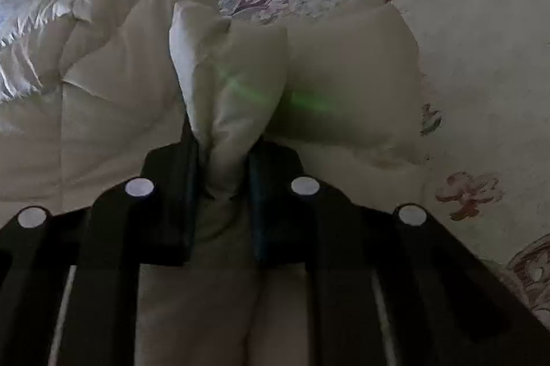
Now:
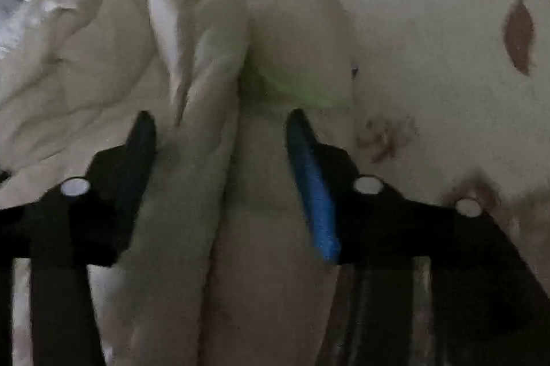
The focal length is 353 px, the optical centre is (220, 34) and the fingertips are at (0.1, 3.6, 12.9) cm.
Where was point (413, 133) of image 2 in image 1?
[495, 192]
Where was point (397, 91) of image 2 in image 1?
[478, 144]
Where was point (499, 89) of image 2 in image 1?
out of view
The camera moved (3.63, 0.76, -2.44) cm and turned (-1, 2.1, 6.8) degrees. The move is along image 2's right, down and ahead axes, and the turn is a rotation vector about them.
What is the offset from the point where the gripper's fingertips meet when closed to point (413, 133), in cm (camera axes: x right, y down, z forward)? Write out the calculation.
In image 1: (495, 192)
Lens distortion: too large to triangulate
Depth ≈ 13.7 cm
Right of the camera ≈ 8.7 cm
Down from the camera ≈ 4.5 cm
From the fingertips = (right, down, depth) − fingertips = (8.7, 4.5, 13.7) − (0.1, 3.6, 12.9) = (8.6, 0.9, 0.8) cm
Between the fingers? no
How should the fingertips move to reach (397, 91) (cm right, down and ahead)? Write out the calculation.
In image 1: (478, 144)
Lens distortion: too large to triangulate
Depth ≈ 15.4 cm
Right of the camera ≈ 8.6 cm
Down from the camera ≈ 2.8 cm
From the fingertips = (right, down, depth) − fingertips = (8.6, 2.8, 15.4) − (0.1, 3.6, 12.9) = (8.5, -0.8, 2.5) cm
Between the fingers? no
